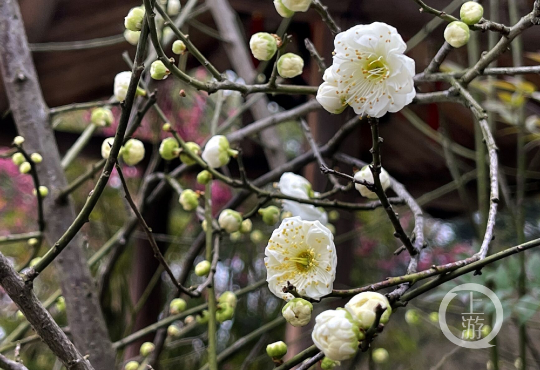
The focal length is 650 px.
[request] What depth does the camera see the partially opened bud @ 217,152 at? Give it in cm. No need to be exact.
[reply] 23 cm
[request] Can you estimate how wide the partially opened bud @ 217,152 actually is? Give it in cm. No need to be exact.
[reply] 1 cm
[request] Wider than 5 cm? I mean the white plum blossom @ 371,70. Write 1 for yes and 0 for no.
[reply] 0
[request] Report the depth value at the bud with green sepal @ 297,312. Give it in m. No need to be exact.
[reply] 0.17 m
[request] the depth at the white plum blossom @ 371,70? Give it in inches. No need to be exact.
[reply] 7 in
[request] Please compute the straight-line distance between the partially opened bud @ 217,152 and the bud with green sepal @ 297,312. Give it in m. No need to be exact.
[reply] 0.08 m
